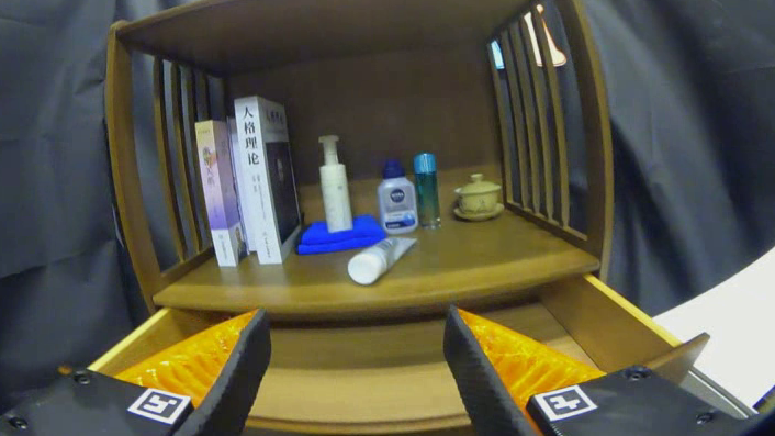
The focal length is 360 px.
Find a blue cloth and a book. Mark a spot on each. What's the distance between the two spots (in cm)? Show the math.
Blue cloth: pixel (366, 234), depth ≈ 54.1 cm
Book: pixel (268, 196), depth ≈ 49.7 cm
Gap across the image ≈ 15.5 cm
Depth gap = 54.1 - 49.7 = 4.4 cm
Distance = sqrt(gap across the image^2 + depth gap^2) = sqrt(15.5^2 + 4.4^2) = 16.1 cm
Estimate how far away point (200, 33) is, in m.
0.416
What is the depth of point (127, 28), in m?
0.350
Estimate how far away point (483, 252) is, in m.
0.439
